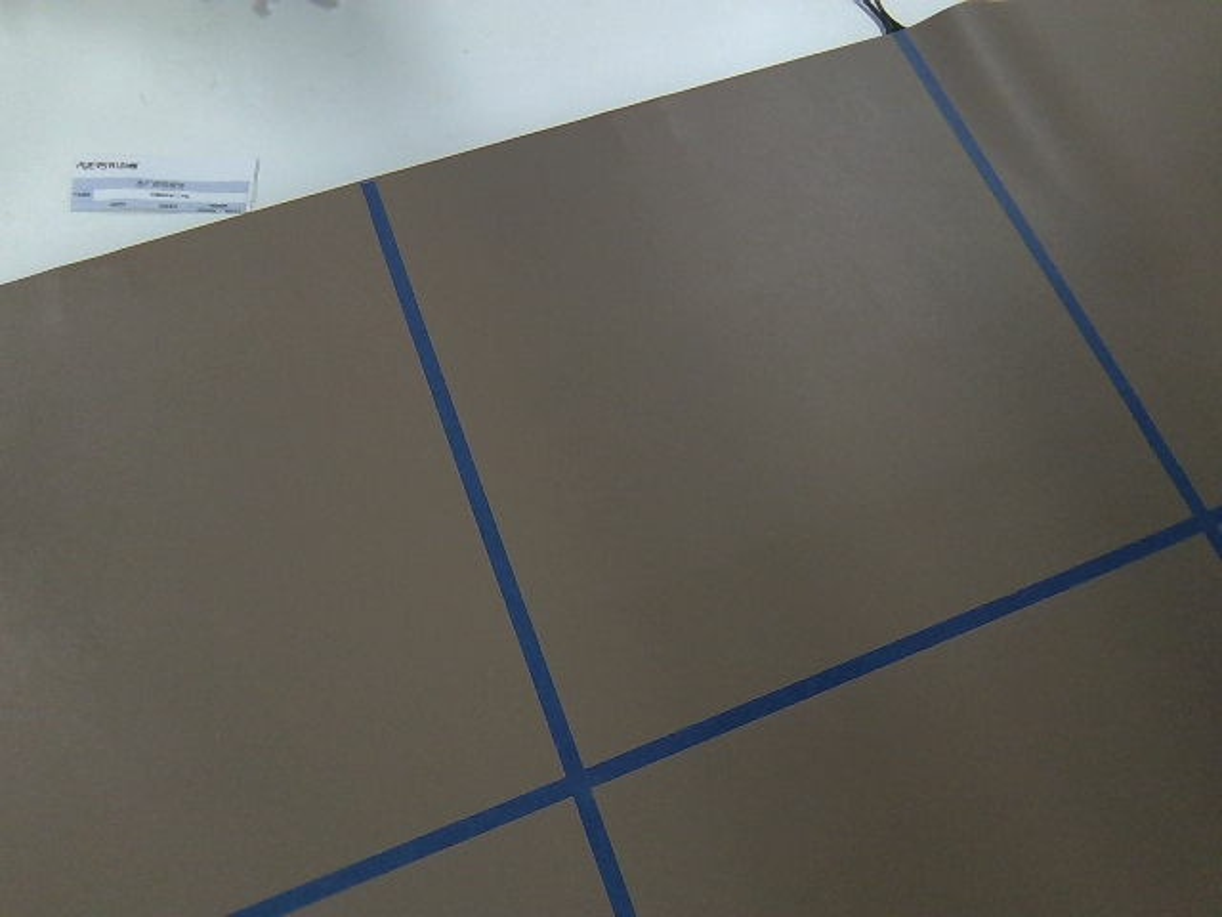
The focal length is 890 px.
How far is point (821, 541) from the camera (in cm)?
51.7
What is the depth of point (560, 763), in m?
0.470
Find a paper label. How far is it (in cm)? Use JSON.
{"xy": [107, 182], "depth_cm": 69.2}
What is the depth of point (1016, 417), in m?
0.549
